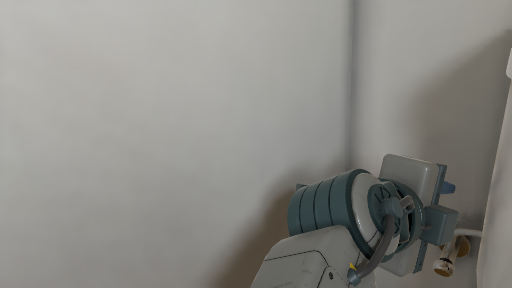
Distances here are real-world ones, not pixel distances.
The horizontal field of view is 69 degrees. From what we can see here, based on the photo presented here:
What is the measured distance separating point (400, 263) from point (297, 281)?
0.591 feet

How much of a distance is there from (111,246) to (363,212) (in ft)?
0.618

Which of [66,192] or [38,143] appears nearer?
[38,143]

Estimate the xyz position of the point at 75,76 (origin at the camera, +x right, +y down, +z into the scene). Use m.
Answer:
(-0.113, -0.042, 0.233)

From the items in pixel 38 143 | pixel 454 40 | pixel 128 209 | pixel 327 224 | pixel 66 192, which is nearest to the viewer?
pixel 38 143

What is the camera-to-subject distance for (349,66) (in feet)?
1.846

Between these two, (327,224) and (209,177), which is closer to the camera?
(327,224)

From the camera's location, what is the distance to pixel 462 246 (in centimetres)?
57.8

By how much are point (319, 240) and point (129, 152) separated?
0.496ft

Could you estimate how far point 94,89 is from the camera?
245 millimetres

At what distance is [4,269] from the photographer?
0.736ft

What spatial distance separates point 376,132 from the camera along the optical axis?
591 mm

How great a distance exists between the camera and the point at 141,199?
0.297 meters

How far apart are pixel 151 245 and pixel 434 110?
417 millimetres

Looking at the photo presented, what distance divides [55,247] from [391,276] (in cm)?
62.1

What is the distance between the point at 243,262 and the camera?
0.441 meters

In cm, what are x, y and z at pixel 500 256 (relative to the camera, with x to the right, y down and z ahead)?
(24.8, 11.4, 37.9)

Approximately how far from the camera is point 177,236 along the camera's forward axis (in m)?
0.340

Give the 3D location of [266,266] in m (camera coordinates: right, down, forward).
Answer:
(0.007, 0.081, 0.248)

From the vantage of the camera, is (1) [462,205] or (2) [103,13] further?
(1) [462,205]

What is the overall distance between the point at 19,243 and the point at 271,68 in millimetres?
276

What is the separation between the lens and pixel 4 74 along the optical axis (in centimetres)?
20.2

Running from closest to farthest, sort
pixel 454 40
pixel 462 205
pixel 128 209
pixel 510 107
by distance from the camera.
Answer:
pixel 128 209, pixel 510 107, pixel 454 40, pixel 462 205
